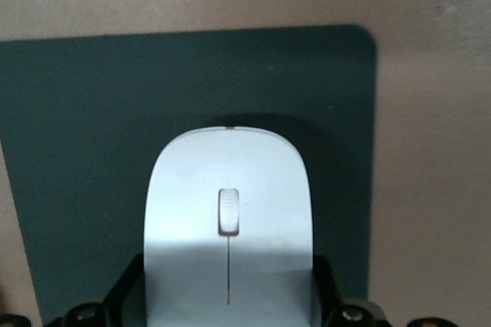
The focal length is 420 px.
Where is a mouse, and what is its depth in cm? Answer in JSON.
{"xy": [227, 218], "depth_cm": 14.1}
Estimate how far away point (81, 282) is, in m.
0.20
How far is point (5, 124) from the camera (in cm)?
18.1
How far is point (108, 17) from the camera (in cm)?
16.6
